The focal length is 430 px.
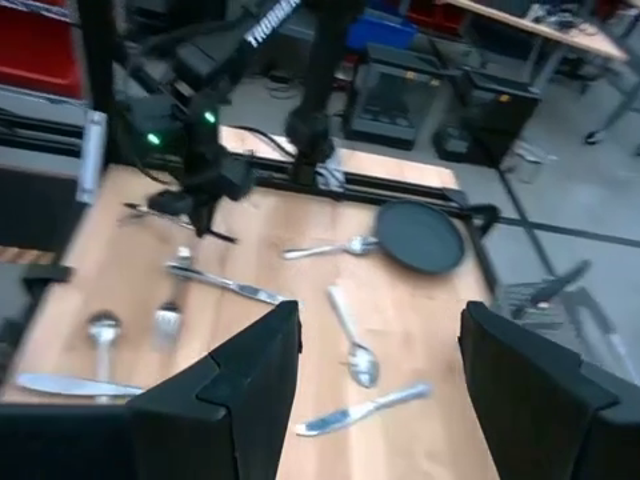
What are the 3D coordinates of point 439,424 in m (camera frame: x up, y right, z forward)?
(-0.263, 0.170, 0.603)

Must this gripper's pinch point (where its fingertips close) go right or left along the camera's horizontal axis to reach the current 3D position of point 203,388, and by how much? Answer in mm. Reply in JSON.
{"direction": "left", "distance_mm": 32}

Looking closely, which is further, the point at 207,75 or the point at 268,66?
the point at 268,66

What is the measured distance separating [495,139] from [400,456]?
2576mm

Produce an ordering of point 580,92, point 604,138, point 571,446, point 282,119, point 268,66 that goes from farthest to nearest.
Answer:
point 580,92
point 604,138
point 268,66
point 282,119
point 571,446

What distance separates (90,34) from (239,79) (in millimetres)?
264

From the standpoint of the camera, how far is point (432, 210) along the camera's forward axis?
894 mm

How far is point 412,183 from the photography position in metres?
0.971

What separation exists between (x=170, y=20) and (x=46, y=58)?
1.348m

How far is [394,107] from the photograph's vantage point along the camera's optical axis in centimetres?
257.0

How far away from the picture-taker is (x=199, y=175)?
1.985 feet

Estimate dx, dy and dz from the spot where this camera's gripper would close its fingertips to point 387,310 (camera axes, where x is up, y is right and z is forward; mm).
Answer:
(-99, 99, 616)

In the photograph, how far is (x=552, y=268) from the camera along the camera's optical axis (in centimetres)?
223.9

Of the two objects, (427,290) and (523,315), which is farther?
(427,290)

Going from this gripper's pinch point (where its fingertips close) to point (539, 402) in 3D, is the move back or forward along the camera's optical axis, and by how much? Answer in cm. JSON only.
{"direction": "back", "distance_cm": 4.0}

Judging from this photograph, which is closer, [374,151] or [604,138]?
[374,151]

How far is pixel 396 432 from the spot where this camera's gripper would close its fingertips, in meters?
0.540

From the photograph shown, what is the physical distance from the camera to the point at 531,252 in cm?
229.6

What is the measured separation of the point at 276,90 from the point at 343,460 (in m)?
2.622

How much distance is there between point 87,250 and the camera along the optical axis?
0.675 metres

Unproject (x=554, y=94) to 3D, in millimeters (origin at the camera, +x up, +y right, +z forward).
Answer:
(1440, 2309, 4122)

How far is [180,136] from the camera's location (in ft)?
1.843

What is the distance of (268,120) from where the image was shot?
254.1 centimetres

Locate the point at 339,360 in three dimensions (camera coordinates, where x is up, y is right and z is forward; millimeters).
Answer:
(-179, 29, 639)

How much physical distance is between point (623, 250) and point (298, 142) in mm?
2562

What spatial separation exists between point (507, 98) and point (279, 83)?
144.5 centimetres

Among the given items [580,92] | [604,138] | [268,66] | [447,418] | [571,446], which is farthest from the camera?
[580,92]
